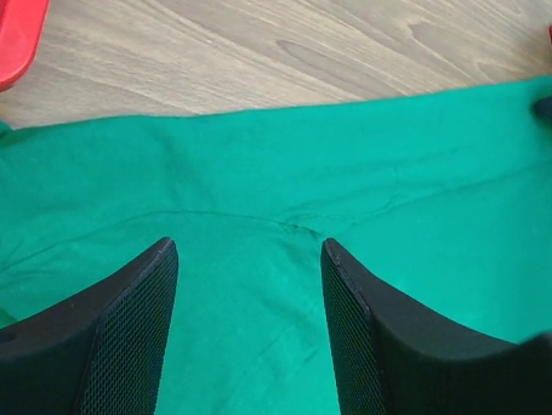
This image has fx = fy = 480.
<question>please estimate depth for point (501, 295)
(in millimeters)</question>
<answer>477</answer>
<question>What distance is point (427, 272) from the camera at in millimeters?</question>
<answer>413</answer>
<question>Say the depth of point (516, 289). (in millimeters)</question>
<answer>494</answer>
<question>Point (159, 40) — depth in millimeters?</question>
<answer>283</answer>
<question>Is point (500, 261) more distant from the camera than 1000 mm? True or false?</question>
<answer>false</answer>
<question>Which is nearer in depth, point (415, 52) or point (185, 43)?</question>
<answer>point (185, 43)</answer>
<question>Estimate the real-world distance between point (500, 261) and point (415, 52). (in millimeters)</question>
<answer>223</answer>
<question>How far off is point (501, 295) from point (185, 43) in millimeters?</question>
<answer>386</answer>
